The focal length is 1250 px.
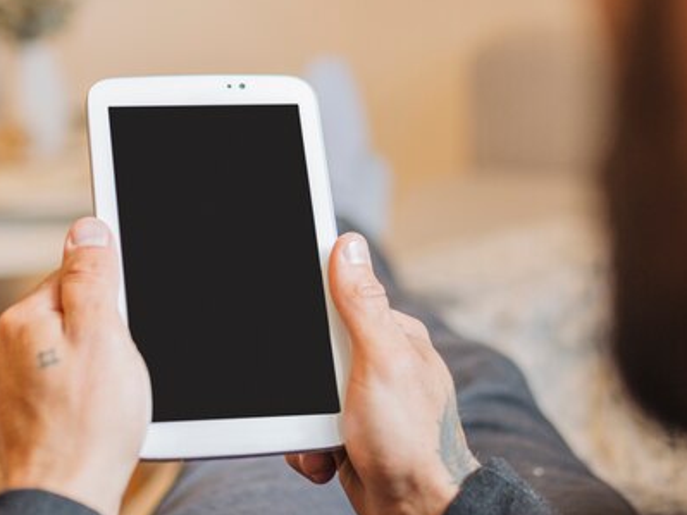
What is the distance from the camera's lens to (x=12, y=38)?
6.61ft

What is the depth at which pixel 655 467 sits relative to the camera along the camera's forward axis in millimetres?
1203

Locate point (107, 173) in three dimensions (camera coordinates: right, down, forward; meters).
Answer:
(-0.13, -0.05, 0.70)

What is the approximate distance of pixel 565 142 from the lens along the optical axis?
2.64 metres

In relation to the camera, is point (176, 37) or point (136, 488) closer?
point (136, 488)

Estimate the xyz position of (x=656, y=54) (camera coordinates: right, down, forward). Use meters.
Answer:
(0.08, -0.05, 0.32)

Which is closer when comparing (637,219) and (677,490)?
(637,219)

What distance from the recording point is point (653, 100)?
1.05ft

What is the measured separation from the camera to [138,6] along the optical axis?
106 inches

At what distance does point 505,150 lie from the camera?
276 centimetres

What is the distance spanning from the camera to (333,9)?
2.83 metres

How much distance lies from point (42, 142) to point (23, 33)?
18 cm

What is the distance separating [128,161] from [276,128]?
9cm

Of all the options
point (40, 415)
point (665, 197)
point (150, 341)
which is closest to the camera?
point (665, 197)

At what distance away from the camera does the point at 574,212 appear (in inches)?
90.7

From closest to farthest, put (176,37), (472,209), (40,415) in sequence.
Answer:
1. (40,415)
2. (472,209)
3. (176,37)

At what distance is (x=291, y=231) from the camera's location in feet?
2.30

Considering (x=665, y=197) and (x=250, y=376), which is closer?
(x=665, y=197)

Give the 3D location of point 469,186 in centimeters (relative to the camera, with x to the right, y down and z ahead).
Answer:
(25, -14, 247)

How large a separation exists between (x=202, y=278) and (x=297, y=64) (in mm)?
2194

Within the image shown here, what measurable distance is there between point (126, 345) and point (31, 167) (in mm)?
1434

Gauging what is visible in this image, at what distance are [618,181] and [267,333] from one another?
37cm

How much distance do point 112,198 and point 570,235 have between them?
1.24 m
